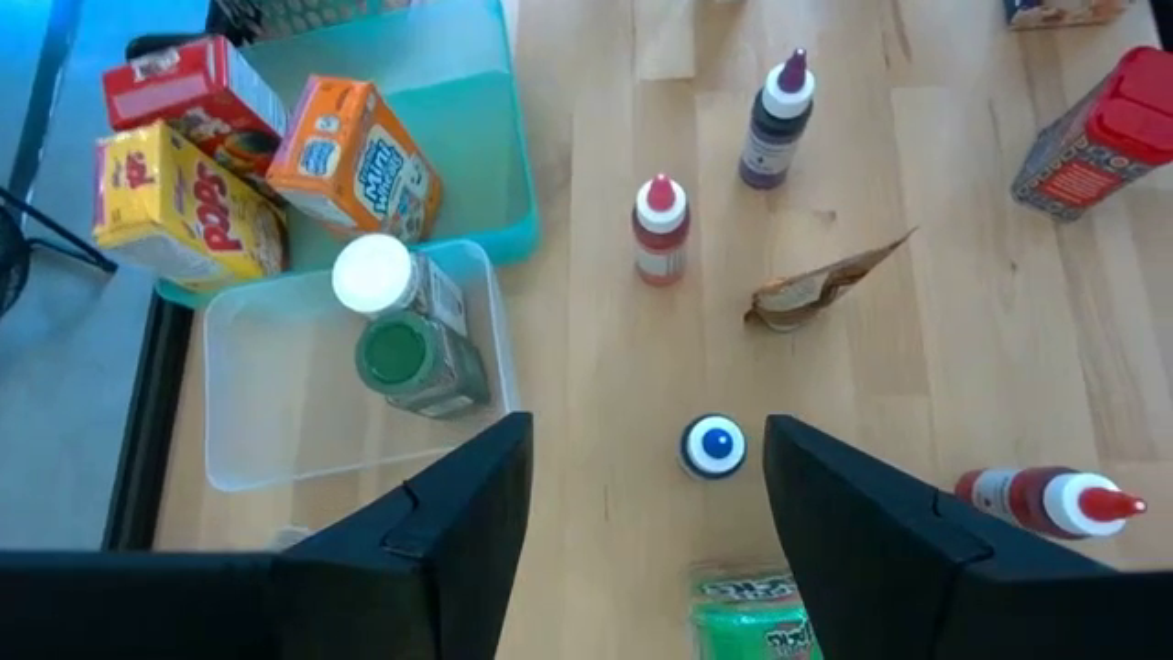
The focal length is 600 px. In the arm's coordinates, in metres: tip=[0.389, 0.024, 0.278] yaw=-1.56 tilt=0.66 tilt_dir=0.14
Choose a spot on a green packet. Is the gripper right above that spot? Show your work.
Green packet: pixel (752, 624)
Going straight down, the gripper lands at: (654, 497)
Error right in the image ≈ 0.039 m
Error up in the image ≈ -0.055 m
Image right, in the arm's axes = (cos(yaw), sin(yaw)) = (cos(-1.56), sin(-1.56)) = (0.011, -1.000)
Image up, in the arm's axes = (-sin(yaw), cos(yaw)) = (1.000, 0.011)
Move = error right · image right + error up · image up = 0.039 · (0.011, -1.000) + (-0.055) · (1.000, 0.011) = (-0.055, -0.040) m
New position = tip + move = (0.389, 0.024) + (-0.055, -0.040) = (0.334, -0.016) m
Length of the move = √((-0.055)² + (-0.040)²) = 0.068 m
Lined up (within 0.02 m)? 0.068 ≥ 0.02, so no
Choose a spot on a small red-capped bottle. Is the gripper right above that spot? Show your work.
Small red-capped bottle: pixel (662, 200)
Going straight down, the gripper lands at: (654, 497)
Error right in the image ≈ 0.010 m
Error up in the image ≈ 0.150 m
Image right, in the arm's axes = (cos(yaw), sin(yaw)) = (cos(-1.56), sin(-1.56)) = (0.011, -1.000)
Image up, in the arm's axes = (-sin(yaw), cos(yaw)) = (1.000, 0.011)
Move = error right · image right + error up · image up = 0.010 · (0.011, -1.000) + 0.150 · (1.000, 0.011) = (0.150, -0.008) m
New position = tip + move = (0.389, 0.024) + (0.150, -0.008) = (0.539, 0.016) m
Length of the move = √(0.150² + (-0.008)²) = 0.150 m
Lined up (within 0.02 m)? 0.150 ≥ 0.02, so no
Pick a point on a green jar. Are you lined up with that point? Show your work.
Green jar: pixel (416, 363)
Going straight down, the gripper lands at: (654, 497)
Error right in the image ≈ -0.118 m
Error up in the image ≈ 0.062 m
Image right, in the arm's axes = (cos(yaw), sin(yaw)) = (cos(-1.56), sin(-1.56)) = (0.011, -1.000)
Image up, in the arm's axes = (-sin(yaw), cos(yaw)) = (1.000, 0.011)
Move = error right · image right + error up · image up = -0.118 · (0.011, -1.000) + 0.062 · (1.000, 0.011) = (0.061, 0.119) m
New position = tip + move = (0.389, 0.024) + (0.061, 0.119) = (0.450, 0.143) m
Length of the move = √(0.061² + 0.119²) = 0.134 m
Lined up (within 0.02 m)? 0.134 ≥ 0.02, so no
